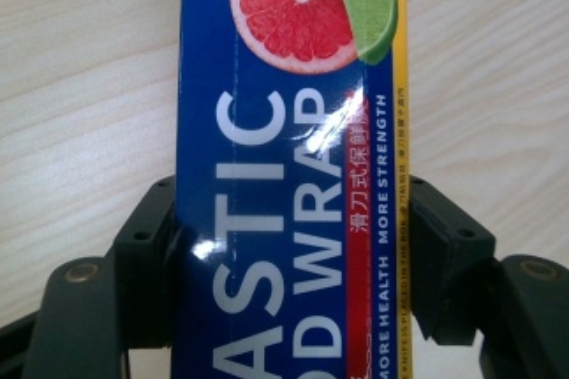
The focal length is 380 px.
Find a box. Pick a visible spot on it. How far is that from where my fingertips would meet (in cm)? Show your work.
Where the fingertips would meet: at (282, 201), depth ≈ 11.4 cm
Box: at (293, 319), depth ≈ 8.1 cm
Forward = object depth - fingertip depth = 8.1 - 11.4 = -3.3 cm
Right of the fingertips ≈ -0.1 cm
Down from the fingertips ≈ 2.3 cm
Distance = √(forward² + right² + down²) = √((-3.3)² + (-0.1)² + 2.3²) = 4.0 cm
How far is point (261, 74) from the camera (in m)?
0.087
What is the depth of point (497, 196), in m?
0.203
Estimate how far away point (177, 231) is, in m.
0.083
